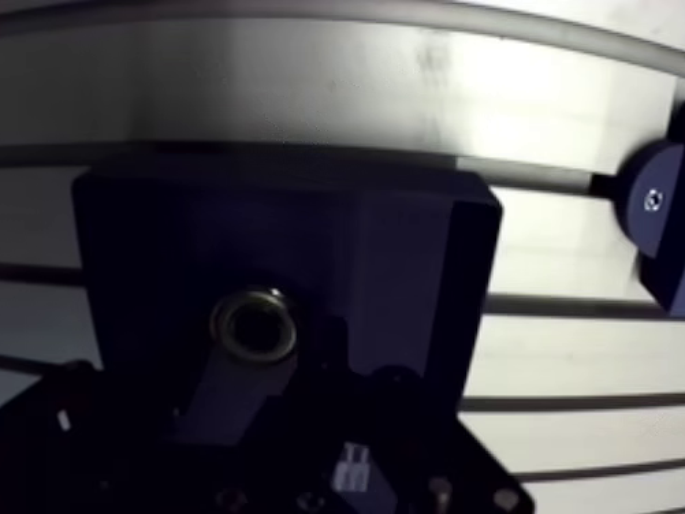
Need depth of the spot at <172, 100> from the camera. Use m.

0.159 m.

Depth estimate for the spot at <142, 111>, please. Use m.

0.160 m.

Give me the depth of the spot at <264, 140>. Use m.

0.164 m.

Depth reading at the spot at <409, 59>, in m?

0.152 m.

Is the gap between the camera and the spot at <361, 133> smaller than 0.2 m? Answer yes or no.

Yes.

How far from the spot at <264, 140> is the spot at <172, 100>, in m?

0.033 m.

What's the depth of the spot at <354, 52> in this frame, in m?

0.152 m.

